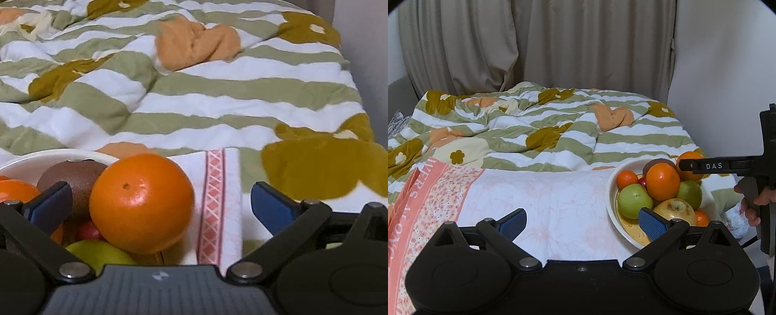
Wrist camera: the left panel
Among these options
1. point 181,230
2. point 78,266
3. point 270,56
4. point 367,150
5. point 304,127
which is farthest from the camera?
point 270,56

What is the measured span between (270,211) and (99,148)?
16.92 inches

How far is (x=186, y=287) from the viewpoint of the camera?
0.057m

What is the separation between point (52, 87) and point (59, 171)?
0.503 meters

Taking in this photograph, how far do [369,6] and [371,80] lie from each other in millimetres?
228

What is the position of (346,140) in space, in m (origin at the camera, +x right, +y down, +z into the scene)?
(0.223, -0.018, 0.389)

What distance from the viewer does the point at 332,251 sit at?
0.065 metres

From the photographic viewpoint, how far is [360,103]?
557 millimetres

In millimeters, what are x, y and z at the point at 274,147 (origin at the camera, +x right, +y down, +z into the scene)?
(118, -13, 423)

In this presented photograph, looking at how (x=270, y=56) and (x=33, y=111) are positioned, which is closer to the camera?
(x=33, y=111)

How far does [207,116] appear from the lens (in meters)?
0.564

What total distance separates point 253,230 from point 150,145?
0.745 ft

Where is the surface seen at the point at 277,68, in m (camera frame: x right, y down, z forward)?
(0.197, -0.197, 0.636)

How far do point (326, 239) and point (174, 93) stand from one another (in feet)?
1.858

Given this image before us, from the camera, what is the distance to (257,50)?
686mm

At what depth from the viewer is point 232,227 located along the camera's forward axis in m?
0.215

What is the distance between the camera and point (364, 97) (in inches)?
31.93

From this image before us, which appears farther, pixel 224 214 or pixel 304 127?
pixel 304 127

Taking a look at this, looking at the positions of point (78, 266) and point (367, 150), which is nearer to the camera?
point (78, 266)

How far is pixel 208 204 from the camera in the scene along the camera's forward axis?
0.756 ft

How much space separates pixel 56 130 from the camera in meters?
0.483

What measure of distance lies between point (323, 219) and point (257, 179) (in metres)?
0.306

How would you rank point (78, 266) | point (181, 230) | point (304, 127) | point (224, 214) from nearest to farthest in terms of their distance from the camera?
1. point (78, 266)
2. point (181, 230)
3. point (224, 214)
4. point (304, 127)
